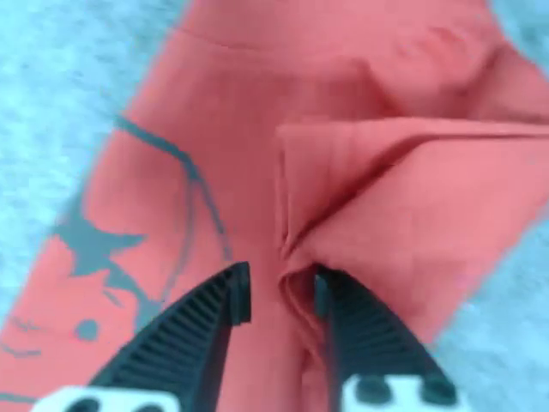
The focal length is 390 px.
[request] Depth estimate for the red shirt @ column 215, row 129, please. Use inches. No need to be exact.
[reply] 6 inches
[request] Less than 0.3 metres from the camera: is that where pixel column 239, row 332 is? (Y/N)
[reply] Y
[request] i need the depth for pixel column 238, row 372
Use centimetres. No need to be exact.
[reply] 14 centimetres
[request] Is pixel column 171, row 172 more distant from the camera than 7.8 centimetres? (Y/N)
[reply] Y
